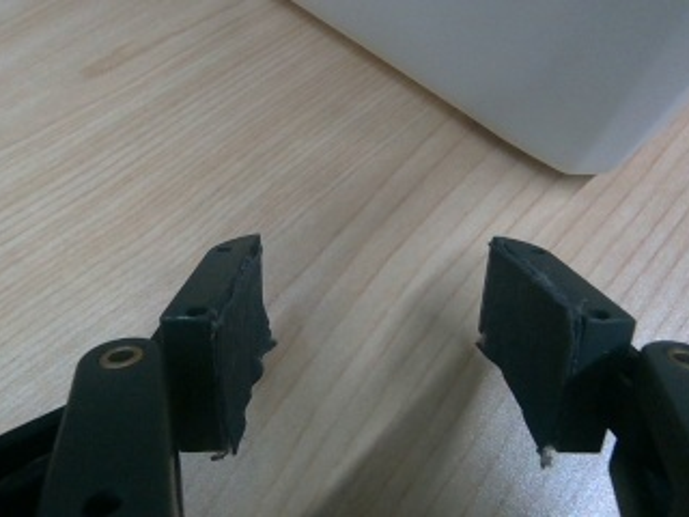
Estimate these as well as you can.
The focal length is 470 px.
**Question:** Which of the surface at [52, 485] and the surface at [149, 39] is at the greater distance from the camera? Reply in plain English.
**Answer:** The surface at [149, 39] is deeper.

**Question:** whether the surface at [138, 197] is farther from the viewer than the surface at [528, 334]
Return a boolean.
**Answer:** true

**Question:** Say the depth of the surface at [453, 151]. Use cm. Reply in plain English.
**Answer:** The camera is 13.9cm from the surface at [453, 151].

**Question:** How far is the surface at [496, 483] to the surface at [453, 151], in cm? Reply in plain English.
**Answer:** My estimate is 8.9cm.

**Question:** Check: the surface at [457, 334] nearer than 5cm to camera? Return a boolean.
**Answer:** false

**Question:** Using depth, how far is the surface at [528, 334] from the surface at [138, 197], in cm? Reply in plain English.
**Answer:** Estimated: 10.8cm.

